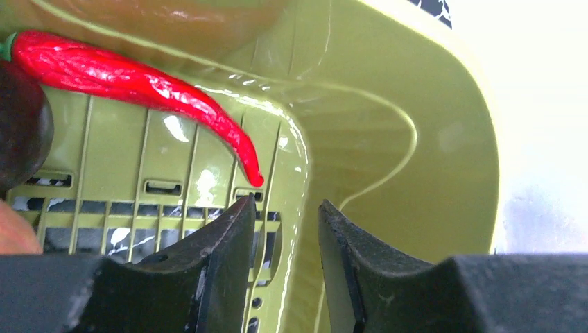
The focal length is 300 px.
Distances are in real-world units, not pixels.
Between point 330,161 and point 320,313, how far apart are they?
120 mm

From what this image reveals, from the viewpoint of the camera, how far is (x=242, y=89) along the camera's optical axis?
8.34 inches

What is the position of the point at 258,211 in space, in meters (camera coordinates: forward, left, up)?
(0.245, 0.024, -0.035)

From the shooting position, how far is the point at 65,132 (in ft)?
0.58

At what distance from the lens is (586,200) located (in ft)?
1.22

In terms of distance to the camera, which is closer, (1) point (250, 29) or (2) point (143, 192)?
(1) point (250, 29)

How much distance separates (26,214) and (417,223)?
0.746 ft

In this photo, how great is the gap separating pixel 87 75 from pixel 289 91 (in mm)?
113

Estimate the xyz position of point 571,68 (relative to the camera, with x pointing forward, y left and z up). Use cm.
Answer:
(31.7, -30.3, 10.8)

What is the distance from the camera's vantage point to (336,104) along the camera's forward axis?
0.19 metres

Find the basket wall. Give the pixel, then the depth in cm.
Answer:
[430,139], 15.9 cm

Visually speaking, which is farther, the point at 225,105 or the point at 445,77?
the point at 225,105

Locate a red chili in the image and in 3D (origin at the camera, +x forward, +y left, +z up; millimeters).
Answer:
[139,83], at (162, 82, 47)

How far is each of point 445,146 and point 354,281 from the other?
0.12 meters

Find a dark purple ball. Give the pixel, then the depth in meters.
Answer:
[21,132], 0.128 meters

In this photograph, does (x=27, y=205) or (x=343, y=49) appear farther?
(x=27, y=205)

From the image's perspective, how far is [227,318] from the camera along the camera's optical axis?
0.09 m

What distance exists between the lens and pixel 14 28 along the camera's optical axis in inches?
5.55

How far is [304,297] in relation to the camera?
250 millimetres

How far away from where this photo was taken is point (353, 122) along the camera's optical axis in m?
0.20
